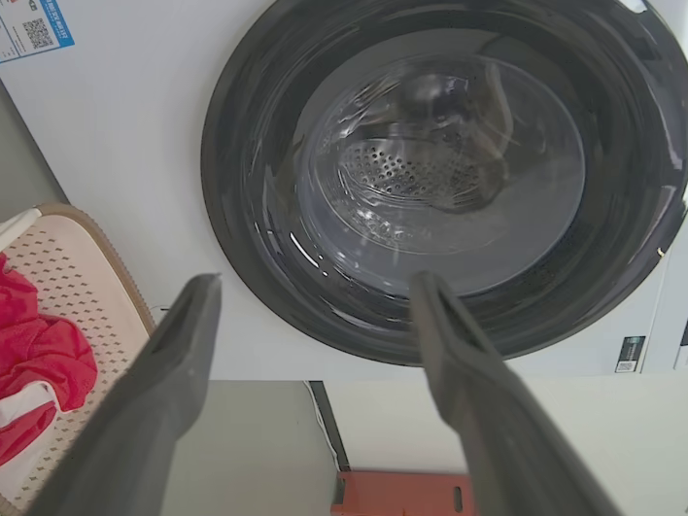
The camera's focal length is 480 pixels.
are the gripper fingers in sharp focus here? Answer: No, the fingers look blurry, while the machine behind them is clearer.
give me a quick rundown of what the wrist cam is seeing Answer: The view is mostly the front of a white washing machine with a round, dark-rimmed glass door. On the left there's a light perforated basket holding red and white fabric, and a red object sits on the floor side at the bottom. The gripper reaches in from the bottom edge.
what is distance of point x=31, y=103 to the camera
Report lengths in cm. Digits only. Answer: 51.9
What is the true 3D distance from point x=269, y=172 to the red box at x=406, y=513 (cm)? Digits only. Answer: 157.6
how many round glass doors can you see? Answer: Just one
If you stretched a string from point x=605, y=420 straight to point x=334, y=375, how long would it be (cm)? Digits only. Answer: 100.8
